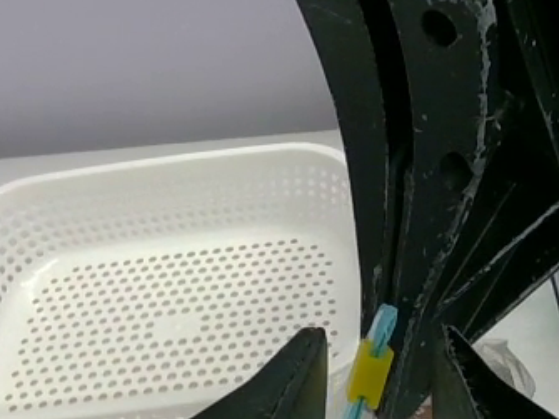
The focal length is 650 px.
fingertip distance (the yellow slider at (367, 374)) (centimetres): 1.5
